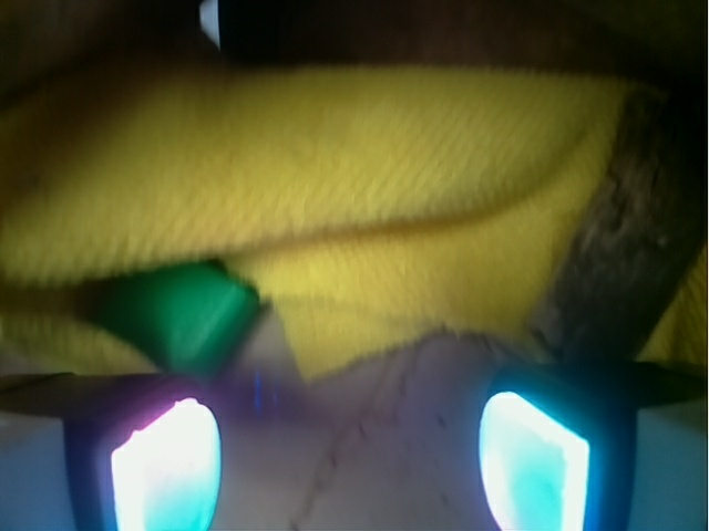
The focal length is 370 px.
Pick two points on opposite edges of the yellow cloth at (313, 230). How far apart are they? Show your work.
Physical size ≈ 6.5 cm
Edge pixels: (312, 376), (316, 70)
Size in the image = √((316 - 312)² + (376 - 70)²) = 306 px
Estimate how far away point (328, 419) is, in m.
0.088
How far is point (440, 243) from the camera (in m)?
0.077
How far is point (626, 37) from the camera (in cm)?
7.0
